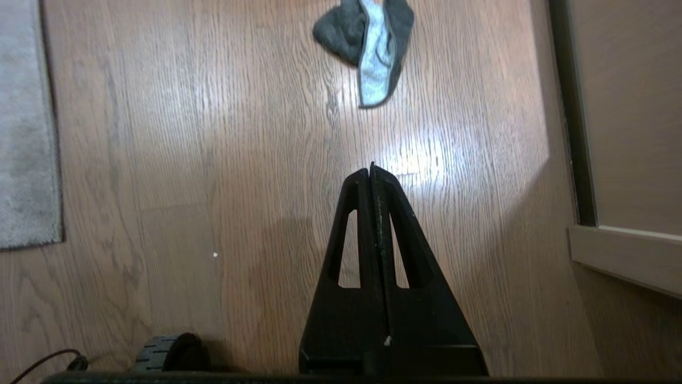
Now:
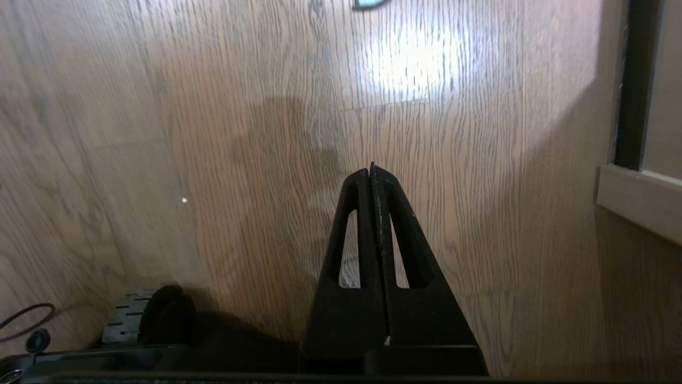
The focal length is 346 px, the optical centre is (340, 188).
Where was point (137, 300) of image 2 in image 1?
[163, 341]
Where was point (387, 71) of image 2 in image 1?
[385, 151]
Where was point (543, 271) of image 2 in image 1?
[535, 326]
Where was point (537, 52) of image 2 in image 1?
[502, 137]
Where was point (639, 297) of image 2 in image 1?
[635, 357]
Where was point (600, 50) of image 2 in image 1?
[549, 135]
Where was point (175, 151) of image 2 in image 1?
[213, 212]
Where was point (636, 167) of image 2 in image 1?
[594, 224]
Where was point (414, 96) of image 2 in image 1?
[408, 170]
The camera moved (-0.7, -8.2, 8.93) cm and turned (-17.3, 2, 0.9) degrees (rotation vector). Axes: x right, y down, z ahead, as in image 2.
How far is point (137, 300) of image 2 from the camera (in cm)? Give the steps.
Same point in image 1: (163, 341)
Lens distortion: small
Corrected for the turn = (163, 341) rotated by (17.3, -2, -0.9) degrees = (164, 232)
Disparity in y = 232 - 300 = -68 px
Pixels from centre = 232 - 188 = 44 px
Depth = (focal length * move down - pixels from centre * move ahead) / disparity = (346 * (-8.2) - 44 * 8.93) / (-68) = (-2837.2 - 392.92) / (-68) = -3230.12 / (-68) = 47.5 cm
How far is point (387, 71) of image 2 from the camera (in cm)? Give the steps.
Same point in image 1: (385, 151)
Lens distortion: small
Corrected for the turn = (385, 151) rotated by (17.3, -2, -0.9) degrees = (374, 38)
Disparity in y = 38 - 71 = -33 px
Pixels from centre = 38 - 188 = -150 px
Depth = (focal length * move down - pixels from centre * move ahead) / disparity = (346 * (-8.2) - (-150) * 8.93) / (-33) = (-2837.2 - (-1339.5)) / (-33) = -1497.7 / (-33) = 45.4 cm
